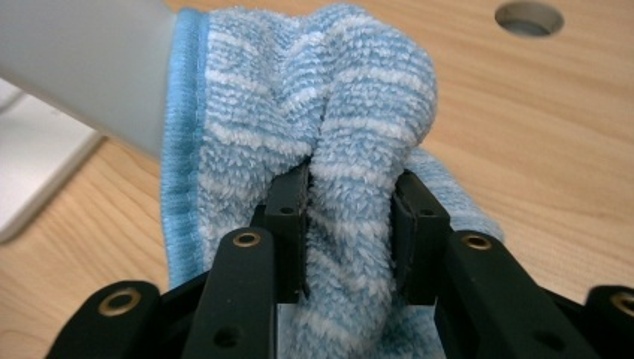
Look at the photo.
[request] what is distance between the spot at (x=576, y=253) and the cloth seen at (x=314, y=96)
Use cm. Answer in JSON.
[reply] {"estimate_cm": 15.6}
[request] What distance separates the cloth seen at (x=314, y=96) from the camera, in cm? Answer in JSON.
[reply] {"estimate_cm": 9.8}
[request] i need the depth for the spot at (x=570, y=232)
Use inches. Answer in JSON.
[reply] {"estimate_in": 6.5}
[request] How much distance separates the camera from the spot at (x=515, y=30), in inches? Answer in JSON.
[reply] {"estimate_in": 10.0}
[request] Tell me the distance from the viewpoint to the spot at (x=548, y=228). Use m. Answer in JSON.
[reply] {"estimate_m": 0.168}
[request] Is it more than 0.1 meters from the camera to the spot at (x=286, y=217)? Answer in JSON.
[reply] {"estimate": false}
